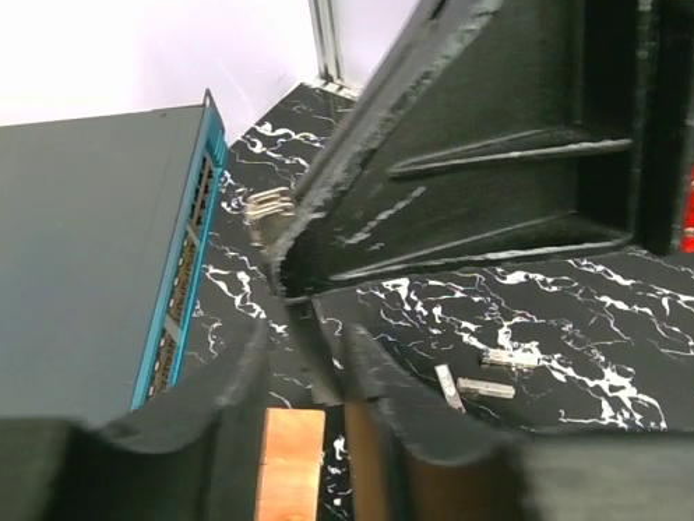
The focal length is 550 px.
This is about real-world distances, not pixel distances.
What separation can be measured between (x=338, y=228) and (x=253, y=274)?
589 mm

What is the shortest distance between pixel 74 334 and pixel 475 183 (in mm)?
248

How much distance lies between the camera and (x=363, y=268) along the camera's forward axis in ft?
0.414

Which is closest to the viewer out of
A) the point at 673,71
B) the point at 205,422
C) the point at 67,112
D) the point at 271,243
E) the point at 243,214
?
the point at 205,422

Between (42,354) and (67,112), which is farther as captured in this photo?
(67,112)

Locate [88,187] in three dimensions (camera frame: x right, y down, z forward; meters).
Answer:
(-0.171, -0.048, 0.349)

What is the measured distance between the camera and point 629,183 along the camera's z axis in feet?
0.385

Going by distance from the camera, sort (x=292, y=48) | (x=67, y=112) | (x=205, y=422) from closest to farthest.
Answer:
(x=205, y=422), (x=67, y=112), (x=292, y=48)

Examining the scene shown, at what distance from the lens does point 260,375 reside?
0.119 m

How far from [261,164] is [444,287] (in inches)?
13.39

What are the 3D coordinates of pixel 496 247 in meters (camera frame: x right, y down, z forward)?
(0.034, -0.003, 0.128)

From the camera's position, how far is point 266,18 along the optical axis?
0.789m

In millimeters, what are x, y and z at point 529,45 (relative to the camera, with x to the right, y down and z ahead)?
(37, -43, 112)

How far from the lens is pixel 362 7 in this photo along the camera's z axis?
0.821 meters

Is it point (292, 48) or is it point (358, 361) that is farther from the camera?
point (292, 48)

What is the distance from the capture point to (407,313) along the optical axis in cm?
64.2

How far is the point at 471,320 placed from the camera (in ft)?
2.065

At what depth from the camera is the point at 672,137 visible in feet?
0.359

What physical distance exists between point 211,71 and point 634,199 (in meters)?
0.718

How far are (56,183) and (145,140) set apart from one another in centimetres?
6.7

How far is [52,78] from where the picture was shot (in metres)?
0.559

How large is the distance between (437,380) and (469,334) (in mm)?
68

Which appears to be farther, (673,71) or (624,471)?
(673,71)
